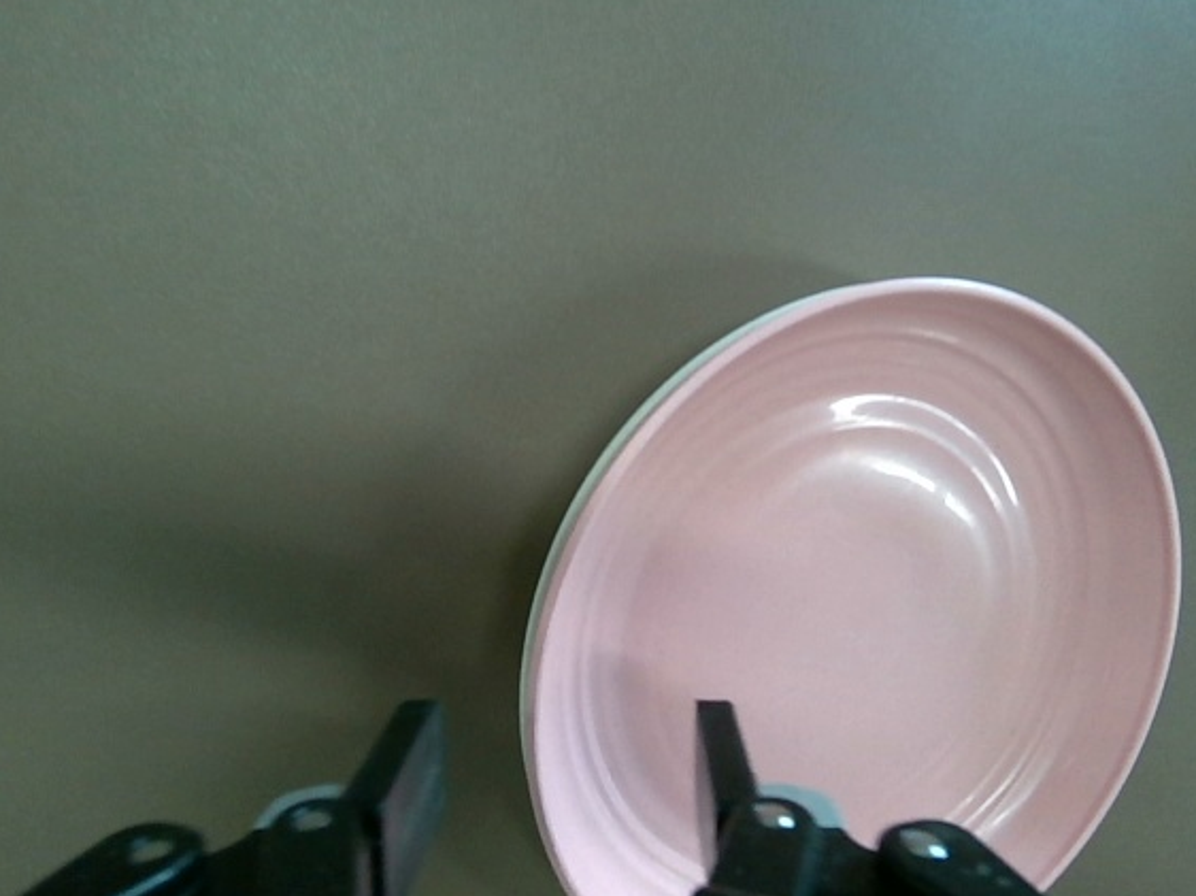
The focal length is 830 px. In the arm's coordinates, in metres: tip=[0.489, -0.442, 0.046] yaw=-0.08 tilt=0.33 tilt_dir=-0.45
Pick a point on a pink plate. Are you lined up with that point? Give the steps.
Pink plate: pixel (888, 573)
Going straight down, the gripper lands at: (531, 670)
Gap right in the image ≈ 0.107 m
Gap up in the image ≈ 0.006 m
Image right, in the arm's axes = (cos(yaw), sin(yaw)) = (cos(-0.08), sin(-0.08)) = (0.997, -0.080)
Image up, in the arm's axes = (-sin(yaw), cos(yaw)) = (0.080, 0.997)
Move = gap right * image right + gap up * image up = 0.107 * (0.997, -0.080) + 0.006 * (0.080, 0.997) = (0.107, -0.003) m
Goal = tip + move = (0.489, -0.442) + (0.107, -0.003) = (0.596, -0.445) m
Distance to move = sqrt(0.107^2 + (-0.003)^2) = 0.107 m
Lined up (within 0.02 m)? 0.107 >= 0.02, so no
